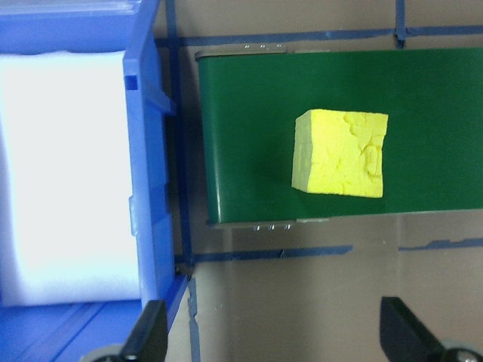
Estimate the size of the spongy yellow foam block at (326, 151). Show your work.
True span ≈ 7.0 cm
Opposite edges: (294, 149), (381, 155)
Span in pixels = √((381 − 294)² + (155 − 149)²) = 87 px
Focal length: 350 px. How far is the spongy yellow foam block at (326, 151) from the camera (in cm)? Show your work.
Distance from the camera = focal length × true span / span in pixels = 350 × 7.0 / 87 = 28.2 cm
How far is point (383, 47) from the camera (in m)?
0.371
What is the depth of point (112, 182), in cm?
34.6
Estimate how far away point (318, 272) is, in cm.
39.1
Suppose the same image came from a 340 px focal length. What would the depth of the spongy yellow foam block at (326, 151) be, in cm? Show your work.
Distance from the camera = focal length × true span / span in pixels = 340 × 7.0 / 87 = 27.4 cm
